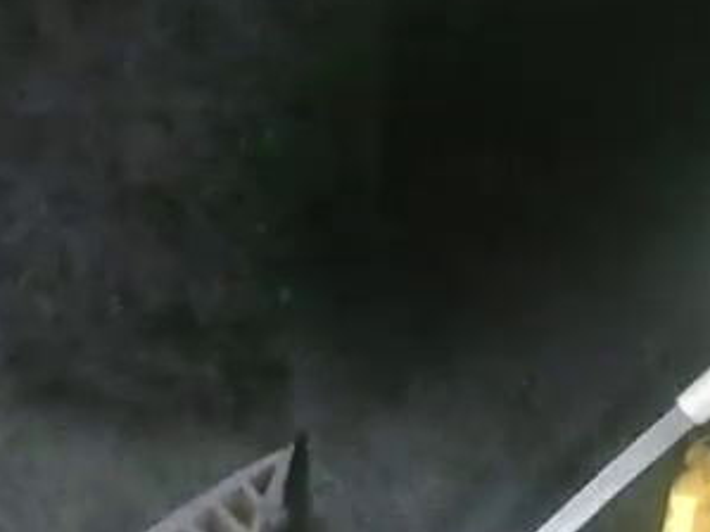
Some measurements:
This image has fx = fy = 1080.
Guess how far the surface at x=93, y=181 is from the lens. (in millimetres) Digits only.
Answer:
135
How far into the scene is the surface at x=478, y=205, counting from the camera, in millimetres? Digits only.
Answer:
134
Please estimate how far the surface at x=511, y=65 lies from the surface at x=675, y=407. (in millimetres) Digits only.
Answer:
52
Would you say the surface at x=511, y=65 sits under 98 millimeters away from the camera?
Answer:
no
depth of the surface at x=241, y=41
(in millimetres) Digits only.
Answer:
128
